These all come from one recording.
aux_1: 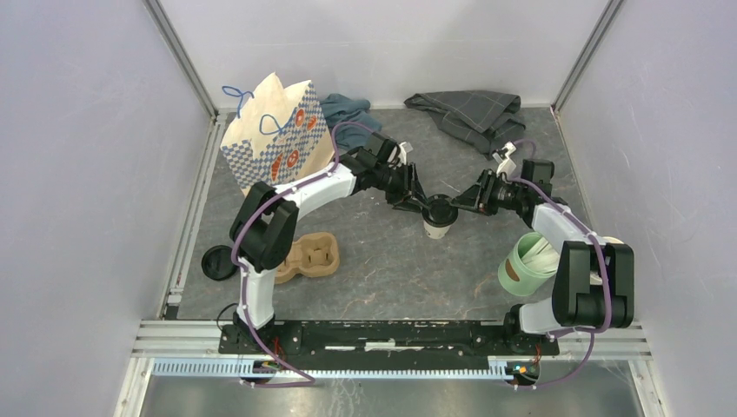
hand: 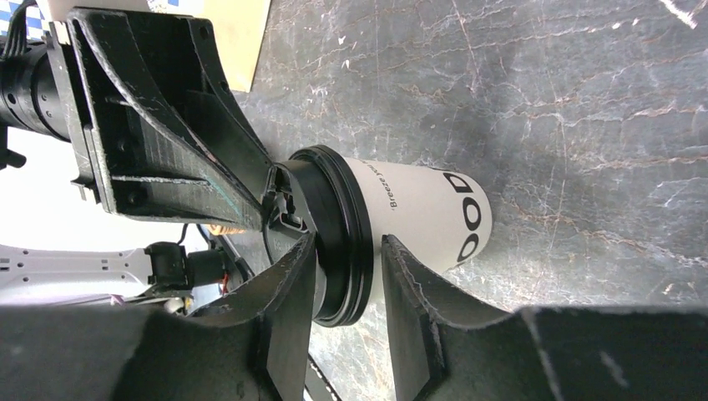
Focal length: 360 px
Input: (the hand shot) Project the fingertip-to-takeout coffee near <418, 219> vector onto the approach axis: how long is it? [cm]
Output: 2.2 centimetres
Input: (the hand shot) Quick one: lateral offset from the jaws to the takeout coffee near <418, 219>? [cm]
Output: 3.4 centimetres to the right
